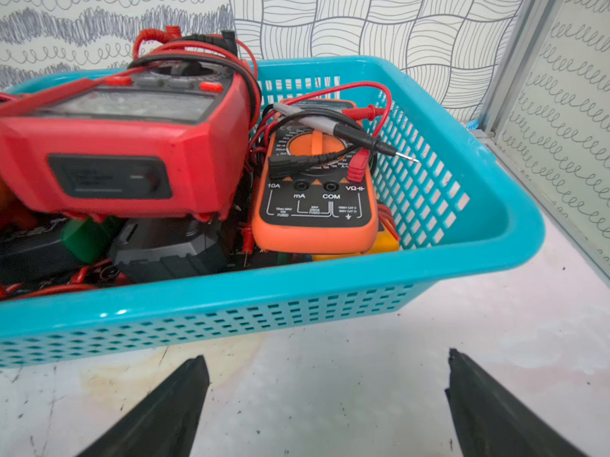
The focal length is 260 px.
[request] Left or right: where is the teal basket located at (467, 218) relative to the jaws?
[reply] Looks like right.
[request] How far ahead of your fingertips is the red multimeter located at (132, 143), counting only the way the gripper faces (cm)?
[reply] It's 3.3 cm.
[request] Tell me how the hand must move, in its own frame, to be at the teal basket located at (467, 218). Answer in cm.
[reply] The hand-frame displacement from the fingertips to the teal basket located at (467, 218) is 8.0 cm right, 2.7 cm up and 6.8 cm forward.
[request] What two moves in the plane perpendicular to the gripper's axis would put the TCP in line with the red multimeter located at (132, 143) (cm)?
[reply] 7.0 cm left and 7.1 cm up, then it's aligned.
